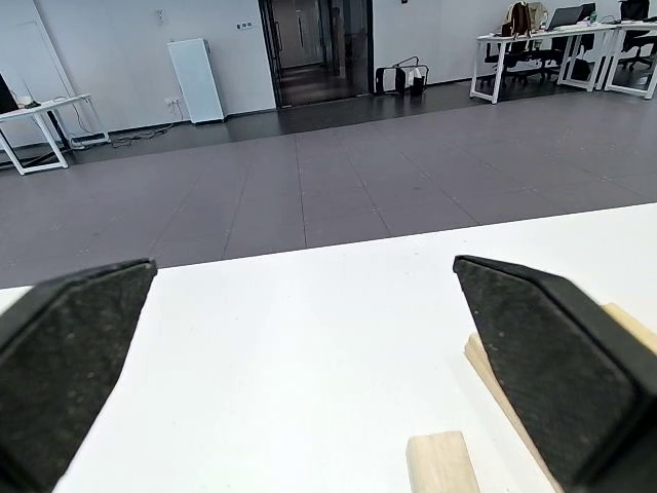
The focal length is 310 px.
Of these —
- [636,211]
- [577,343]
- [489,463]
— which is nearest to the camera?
[577,343]

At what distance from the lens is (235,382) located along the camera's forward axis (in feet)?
0.99

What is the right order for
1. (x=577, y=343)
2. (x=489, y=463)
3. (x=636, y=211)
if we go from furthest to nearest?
(x=636, y=211) → (x=489, y=463) → (x=577, y=343)

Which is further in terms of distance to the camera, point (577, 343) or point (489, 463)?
point (489, 463)

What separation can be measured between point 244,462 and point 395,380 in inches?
5.51

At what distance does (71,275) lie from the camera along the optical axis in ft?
0.23

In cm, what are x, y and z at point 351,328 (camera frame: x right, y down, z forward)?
(2.5, 7.4, 34.2)

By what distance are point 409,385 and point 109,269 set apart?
0.26 m

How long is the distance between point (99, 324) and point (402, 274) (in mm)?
367

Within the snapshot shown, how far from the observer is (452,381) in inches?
10.80

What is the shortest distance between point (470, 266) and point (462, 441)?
0.18 meters

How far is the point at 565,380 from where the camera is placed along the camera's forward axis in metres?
0.06

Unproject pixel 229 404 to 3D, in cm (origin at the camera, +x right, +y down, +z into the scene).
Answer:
(-9.0, 13.0, 28.2)

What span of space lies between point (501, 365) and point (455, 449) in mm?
177

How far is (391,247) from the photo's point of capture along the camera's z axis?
18.29 inches

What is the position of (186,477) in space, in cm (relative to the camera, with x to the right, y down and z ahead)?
(-10.8, 16.4, 23.6)

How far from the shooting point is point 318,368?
0.30 m

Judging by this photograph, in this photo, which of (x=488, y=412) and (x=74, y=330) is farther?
(x=488, y=412)

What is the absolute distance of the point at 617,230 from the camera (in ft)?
1.43

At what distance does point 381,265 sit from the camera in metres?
0.43

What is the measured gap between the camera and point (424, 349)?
306 mm

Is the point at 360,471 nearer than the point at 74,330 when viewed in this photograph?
No
